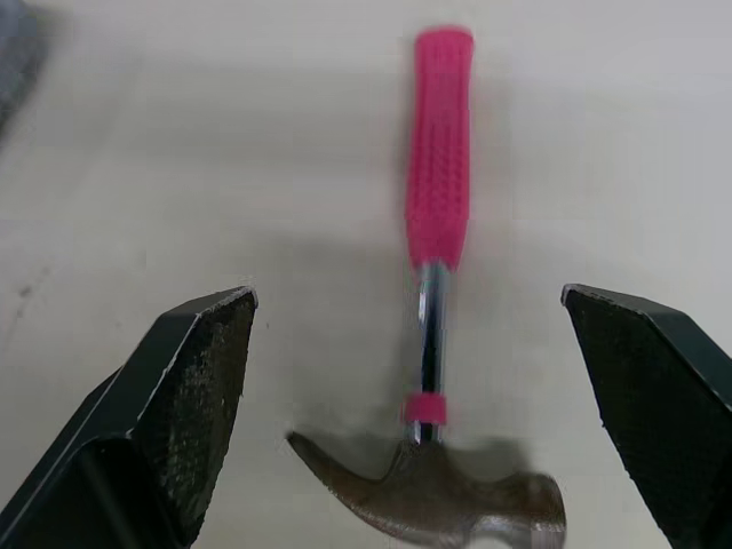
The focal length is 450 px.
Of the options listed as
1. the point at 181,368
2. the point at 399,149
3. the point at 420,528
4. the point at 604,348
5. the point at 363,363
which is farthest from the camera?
the point at 399,149

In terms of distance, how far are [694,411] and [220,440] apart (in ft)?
0.243

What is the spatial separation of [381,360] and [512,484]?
0.162 ft

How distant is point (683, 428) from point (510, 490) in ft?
0.205

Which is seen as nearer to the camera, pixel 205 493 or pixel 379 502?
pixel 205 493

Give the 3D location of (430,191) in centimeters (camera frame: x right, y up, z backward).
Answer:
(2.3, 3.1, -16.0)

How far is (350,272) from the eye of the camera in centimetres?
15.0

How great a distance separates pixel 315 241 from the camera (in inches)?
6.11

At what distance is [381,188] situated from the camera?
0.166m

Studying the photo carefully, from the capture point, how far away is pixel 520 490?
11.5 cm

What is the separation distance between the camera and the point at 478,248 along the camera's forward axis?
156 mm

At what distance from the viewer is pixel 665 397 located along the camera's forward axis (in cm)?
6.7

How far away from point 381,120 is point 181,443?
0.151 meters

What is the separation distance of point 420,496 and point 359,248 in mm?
80

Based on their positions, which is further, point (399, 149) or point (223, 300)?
point (399, 149)

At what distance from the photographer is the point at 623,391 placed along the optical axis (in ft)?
0.256

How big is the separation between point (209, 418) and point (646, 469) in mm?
72

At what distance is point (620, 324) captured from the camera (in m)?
0.079

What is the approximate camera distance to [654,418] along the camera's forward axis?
69mm

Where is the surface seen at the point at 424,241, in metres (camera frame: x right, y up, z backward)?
(0.019, 0.012, -0.151)

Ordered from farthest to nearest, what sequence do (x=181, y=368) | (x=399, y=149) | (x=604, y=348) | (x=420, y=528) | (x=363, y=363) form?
(x=399, y=149)
(x=363, y=363)
(x=420, y=528)
(x=604, y=348)
(x=181, y=368)

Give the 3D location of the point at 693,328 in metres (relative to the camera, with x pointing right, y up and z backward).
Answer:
(0.051, -0.008, -0.069)

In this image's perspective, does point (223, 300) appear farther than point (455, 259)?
No
